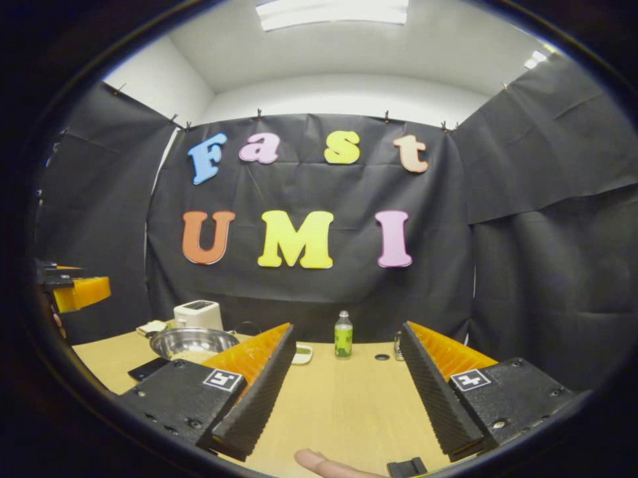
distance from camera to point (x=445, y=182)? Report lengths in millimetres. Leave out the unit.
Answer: 985
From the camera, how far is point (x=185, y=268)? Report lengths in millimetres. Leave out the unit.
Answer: 933
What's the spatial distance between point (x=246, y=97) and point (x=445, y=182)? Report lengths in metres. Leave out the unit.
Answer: 1.509
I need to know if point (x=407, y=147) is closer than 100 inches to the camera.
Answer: Yes
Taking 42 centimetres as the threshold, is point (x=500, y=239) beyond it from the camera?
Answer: Yes
